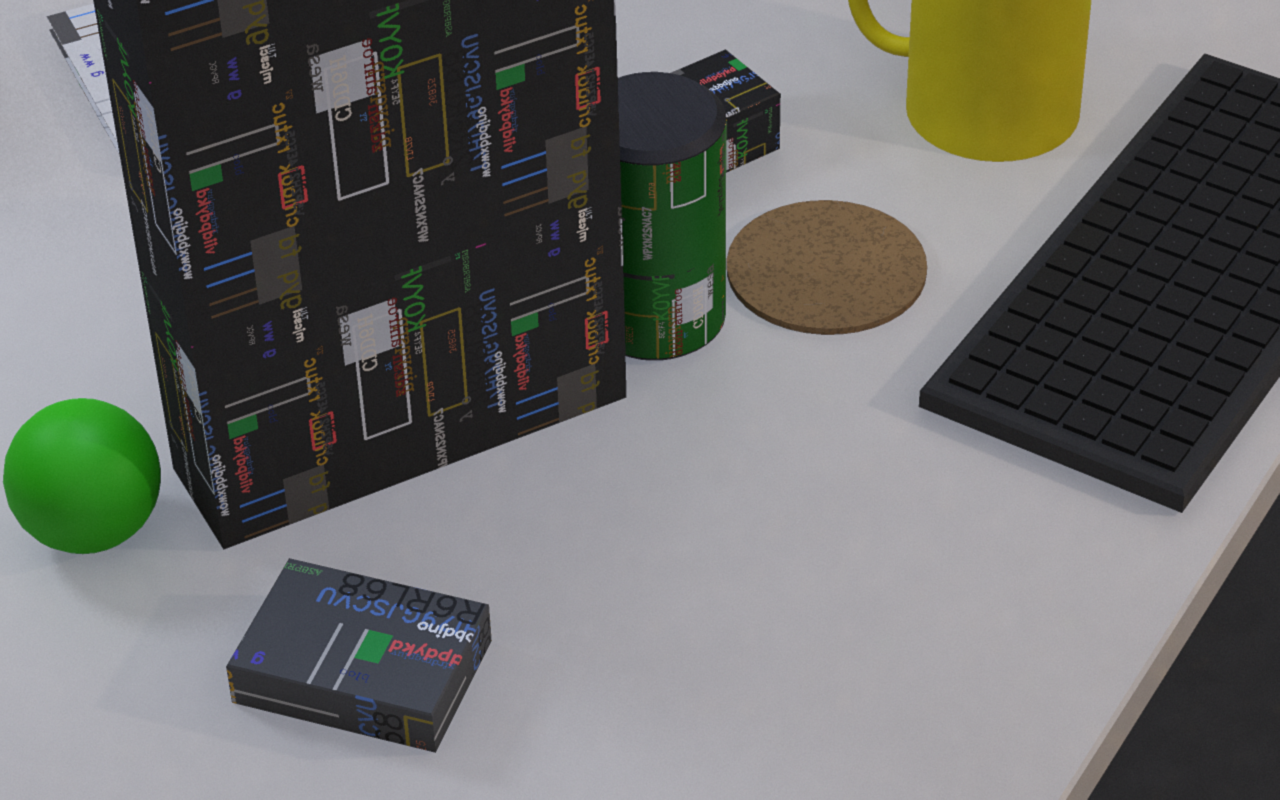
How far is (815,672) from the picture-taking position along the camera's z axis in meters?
1.231

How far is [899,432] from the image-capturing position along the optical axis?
4.388 ft

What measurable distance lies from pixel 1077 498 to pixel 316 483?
0.332 m

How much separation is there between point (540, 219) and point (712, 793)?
0.256 m

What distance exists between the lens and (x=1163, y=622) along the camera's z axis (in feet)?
4.097

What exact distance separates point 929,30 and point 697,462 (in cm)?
26.9

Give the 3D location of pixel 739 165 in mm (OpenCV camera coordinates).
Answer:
(49, -116, 1480)

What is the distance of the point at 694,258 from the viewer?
1.337 meters

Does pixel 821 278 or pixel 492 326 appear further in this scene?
pixel 821 278

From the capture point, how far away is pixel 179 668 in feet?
4.066

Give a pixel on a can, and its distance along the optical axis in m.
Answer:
(672, 214), 1.314 m

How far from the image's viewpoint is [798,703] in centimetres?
121.9

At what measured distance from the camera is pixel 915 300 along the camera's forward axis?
140.3 centimetres

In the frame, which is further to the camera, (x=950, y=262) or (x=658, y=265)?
(x=950, y=262)

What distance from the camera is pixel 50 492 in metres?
1.246

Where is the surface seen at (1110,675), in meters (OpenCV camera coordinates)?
(0.194, 0.113, 1.227)

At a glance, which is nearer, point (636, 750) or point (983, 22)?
point (636, 750)

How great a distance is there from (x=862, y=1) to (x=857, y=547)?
0.341 metres

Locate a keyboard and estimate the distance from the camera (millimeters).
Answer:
[1143,303], 1374 millimeters
